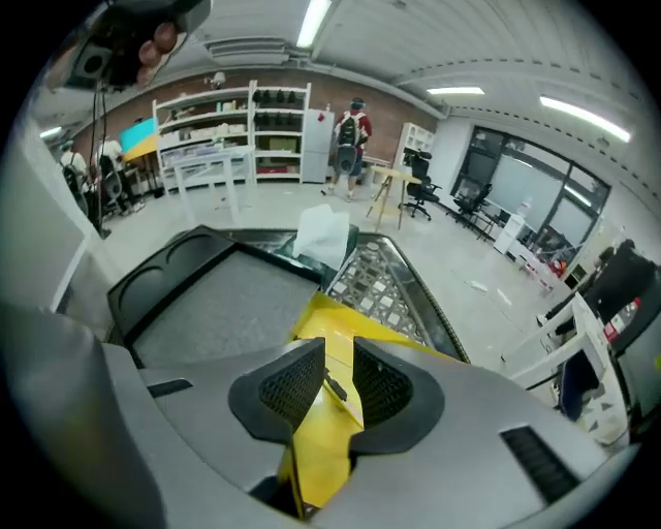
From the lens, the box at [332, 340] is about 7.7 in away.
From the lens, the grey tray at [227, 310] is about 5.5 in away.
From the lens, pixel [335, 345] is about 7.6 in away.
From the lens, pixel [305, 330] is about 7.8 in away.
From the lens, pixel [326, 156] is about 113.5 in away.
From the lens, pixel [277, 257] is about 7.8 in away.
